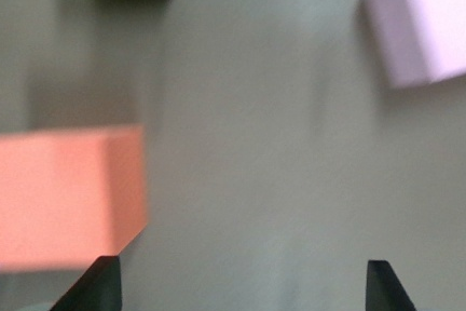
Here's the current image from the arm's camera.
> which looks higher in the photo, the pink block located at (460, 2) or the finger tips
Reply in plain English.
In the photo, the pink block located at (460, 2) appears higher than the finger tips.
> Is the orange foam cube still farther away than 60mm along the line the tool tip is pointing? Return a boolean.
False
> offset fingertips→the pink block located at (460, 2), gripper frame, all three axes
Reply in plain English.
To get to the pink block located at (460, 2): 99mm right, 115mm up and 40mm forward.
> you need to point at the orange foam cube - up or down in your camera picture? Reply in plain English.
Go up.
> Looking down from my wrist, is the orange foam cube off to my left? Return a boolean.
True
